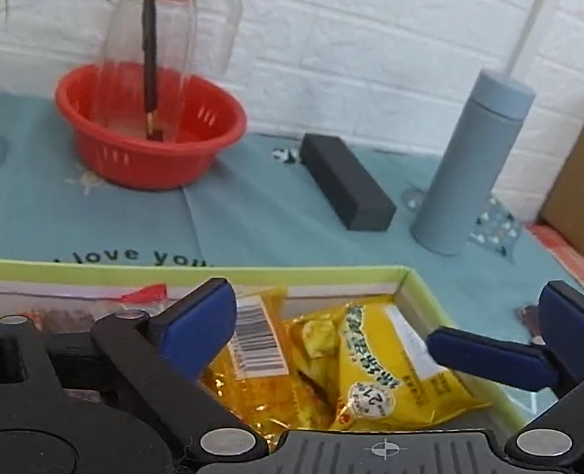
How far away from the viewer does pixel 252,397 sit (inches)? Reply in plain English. The depth is 9.4 inches.
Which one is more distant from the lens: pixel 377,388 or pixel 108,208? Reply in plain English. Pixel 108,208, it's more distant.
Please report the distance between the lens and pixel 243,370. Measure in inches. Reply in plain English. Pixel 243,370 sits about 9.7 inches away.
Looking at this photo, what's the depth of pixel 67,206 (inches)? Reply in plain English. It's roughly 17.1 inches from the lens.
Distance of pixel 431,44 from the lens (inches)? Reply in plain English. That's 25.2 inches.
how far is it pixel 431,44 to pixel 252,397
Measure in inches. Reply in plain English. 21.6 inches
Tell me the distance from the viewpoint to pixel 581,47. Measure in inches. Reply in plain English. About 27.4 inches.
